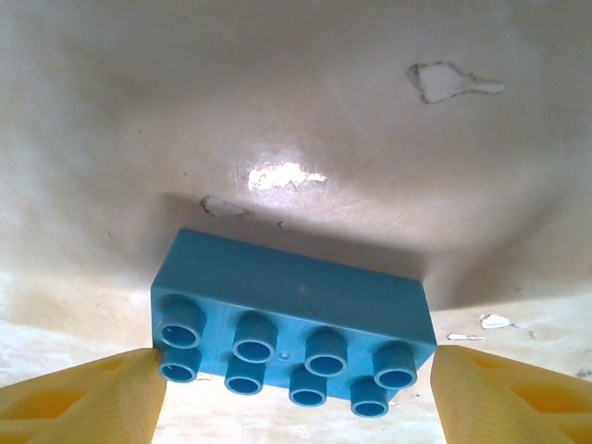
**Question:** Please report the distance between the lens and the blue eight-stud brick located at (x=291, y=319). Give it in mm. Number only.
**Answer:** 78

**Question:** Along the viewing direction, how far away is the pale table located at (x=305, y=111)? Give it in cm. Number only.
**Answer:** 6.8

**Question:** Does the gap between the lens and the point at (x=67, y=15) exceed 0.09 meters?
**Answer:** no

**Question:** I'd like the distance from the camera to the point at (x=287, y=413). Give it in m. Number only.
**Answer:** 0.149

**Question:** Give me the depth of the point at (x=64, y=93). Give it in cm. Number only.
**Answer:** 6.9

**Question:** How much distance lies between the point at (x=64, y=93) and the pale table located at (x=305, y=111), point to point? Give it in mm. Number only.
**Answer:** 46

